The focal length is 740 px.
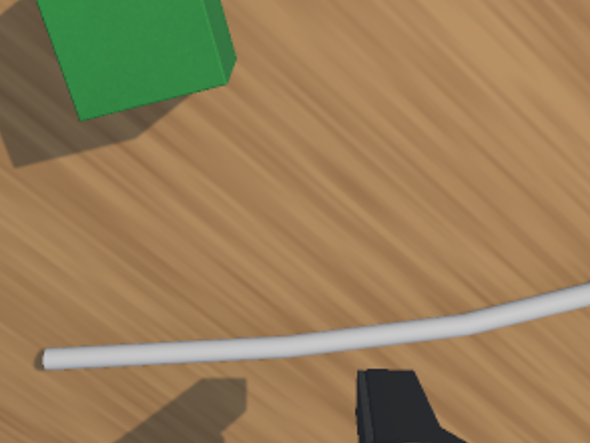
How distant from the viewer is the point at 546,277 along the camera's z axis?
173 mm

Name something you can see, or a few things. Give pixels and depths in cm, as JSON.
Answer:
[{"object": "cube", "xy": [135, 21], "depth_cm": 12.4}]

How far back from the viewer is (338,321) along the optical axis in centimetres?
17.7

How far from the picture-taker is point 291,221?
167 mm

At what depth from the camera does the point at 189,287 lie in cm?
17.3

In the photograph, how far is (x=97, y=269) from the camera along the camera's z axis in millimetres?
171

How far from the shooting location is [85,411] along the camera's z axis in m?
0.186

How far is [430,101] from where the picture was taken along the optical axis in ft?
0.515

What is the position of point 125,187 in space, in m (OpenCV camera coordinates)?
(-0.038, -0.008, 0.164)

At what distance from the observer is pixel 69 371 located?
0.597 ft
